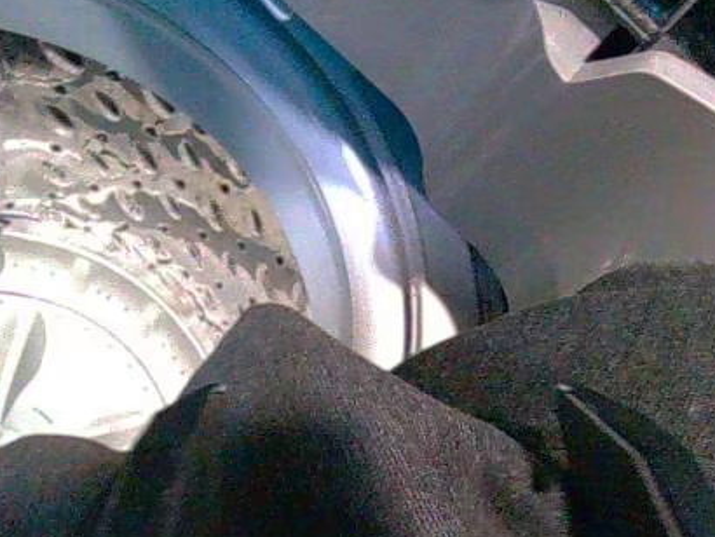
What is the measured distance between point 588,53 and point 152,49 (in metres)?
0.215

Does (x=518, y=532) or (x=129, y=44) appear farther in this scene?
(x=129, y=44)

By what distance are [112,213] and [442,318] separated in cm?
29.3

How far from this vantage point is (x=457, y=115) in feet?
0.701

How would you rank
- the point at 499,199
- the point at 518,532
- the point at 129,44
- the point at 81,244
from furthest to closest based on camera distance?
the point at 81,244 > the point at 129,44 > the point at 499,199 > the point at 518,532

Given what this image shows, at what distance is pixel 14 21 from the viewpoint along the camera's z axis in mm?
325

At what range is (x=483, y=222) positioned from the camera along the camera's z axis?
22.2 centimetres

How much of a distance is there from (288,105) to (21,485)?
24.6cm

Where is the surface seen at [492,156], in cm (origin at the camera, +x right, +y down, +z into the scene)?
(3.9, -3.3, 21.0)

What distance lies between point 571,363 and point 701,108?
0.073 meters

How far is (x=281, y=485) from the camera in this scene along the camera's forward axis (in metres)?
0.097

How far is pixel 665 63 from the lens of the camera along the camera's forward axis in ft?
0.553

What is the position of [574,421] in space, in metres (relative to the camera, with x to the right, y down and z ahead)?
(0.032, 0.023, 0.106)

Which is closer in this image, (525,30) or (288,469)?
(288,469)

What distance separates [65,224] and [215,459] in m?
0.471

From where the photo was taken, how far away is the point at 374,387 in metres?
0.110

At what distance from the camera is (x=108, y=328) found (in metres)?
0.553

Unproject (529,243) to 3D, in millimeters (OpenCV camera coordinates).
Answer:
(50, -7, 209)

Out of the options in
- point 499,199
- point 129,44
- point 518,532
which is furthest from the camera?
point 129,44

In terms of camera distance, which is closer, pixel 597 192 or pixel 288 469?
pixel 288 469

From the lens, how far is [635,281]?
141 mm

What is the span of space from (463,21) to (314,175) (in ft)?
0.469

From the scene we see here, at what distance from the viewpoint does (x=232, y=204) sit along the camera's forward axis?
0.435 m
